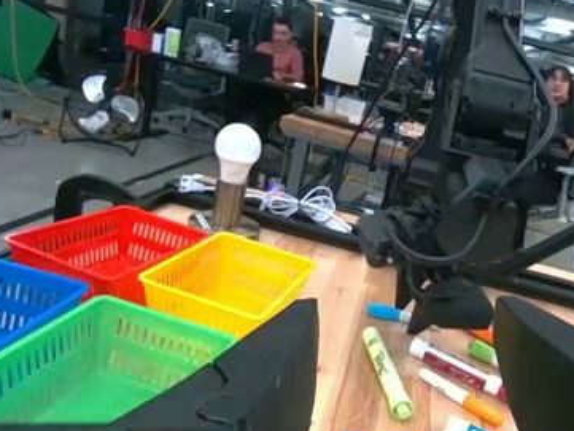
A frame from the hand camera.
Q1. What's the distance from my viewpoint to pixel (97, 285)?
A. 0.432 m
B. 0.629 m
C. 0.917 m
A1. A.

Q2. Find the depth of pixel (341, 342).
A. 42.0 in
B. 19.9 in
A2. B.

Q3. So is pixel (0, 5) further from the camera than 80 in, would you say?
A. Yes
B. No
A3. A.

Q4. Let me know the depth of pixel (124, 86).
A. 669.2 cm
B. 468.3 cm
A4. B.

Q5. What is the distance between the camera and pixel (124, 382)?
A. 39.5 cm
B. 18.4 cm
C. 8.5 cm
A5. A.

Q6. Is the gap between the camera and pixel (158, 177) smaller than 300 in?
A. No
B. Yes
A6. B.

